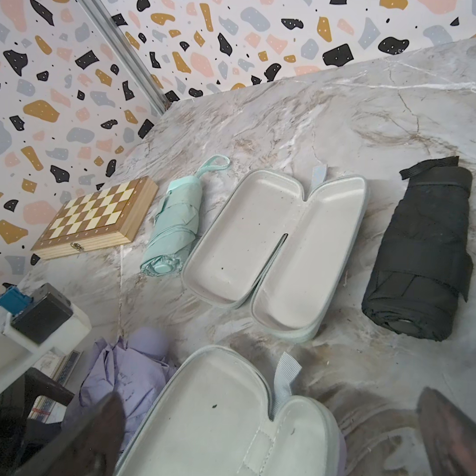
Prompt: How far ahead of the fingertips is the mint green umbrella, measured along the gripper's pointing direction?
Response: Roughly 30.5 cm

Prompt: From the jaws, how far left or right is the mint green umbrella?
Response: Left by 13.2 cm

